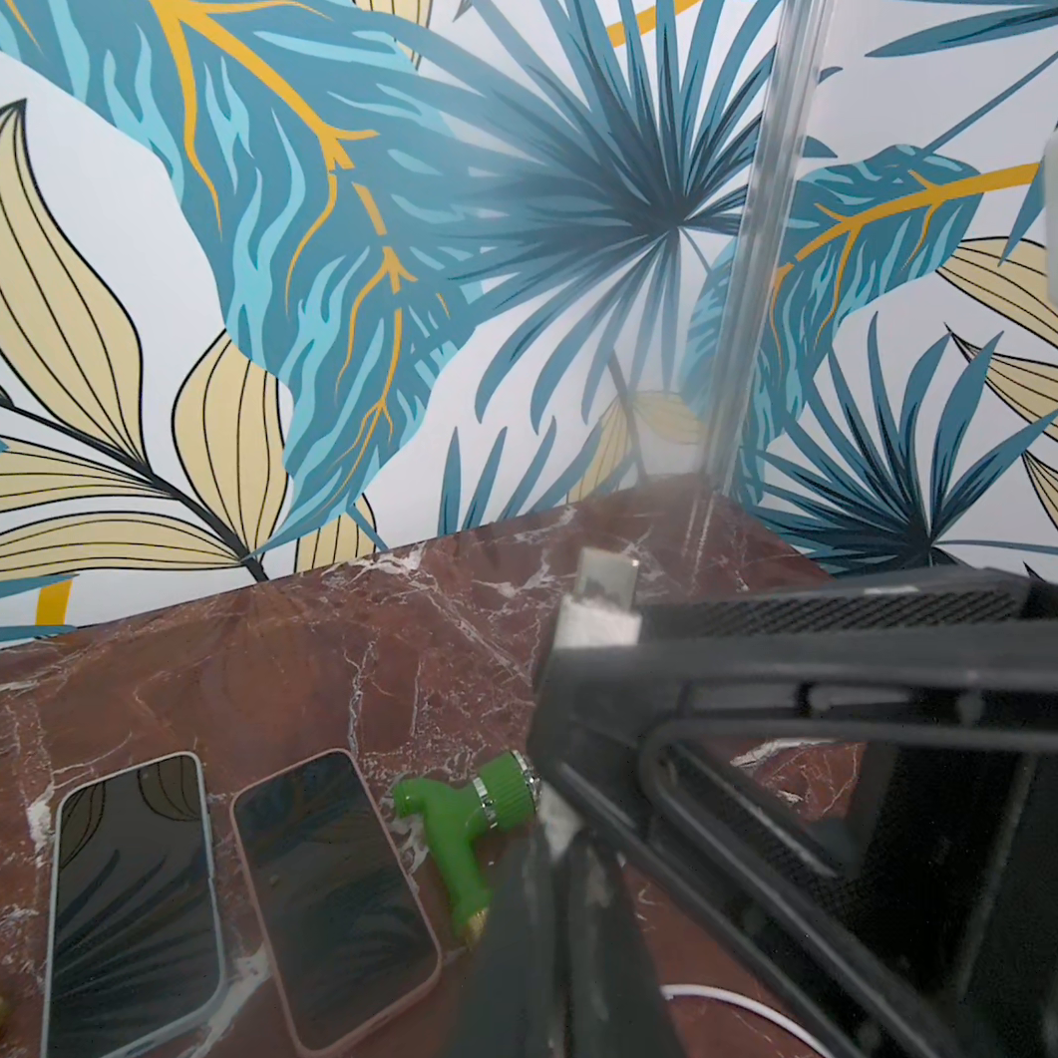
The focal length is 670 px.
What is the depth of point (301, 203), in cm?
49.4
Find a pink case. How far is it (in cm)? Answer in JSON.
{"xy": [331, 896], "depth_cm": 36.0}
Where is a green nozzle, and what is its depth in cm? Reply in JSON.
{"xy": [467, 820], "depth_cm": 39.0}
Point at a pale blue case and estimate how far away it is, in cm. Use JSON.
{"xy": [132, 910], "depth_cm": 34.4}
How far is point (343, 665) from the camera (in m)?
0.508
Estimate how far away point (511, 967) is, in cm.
6.8
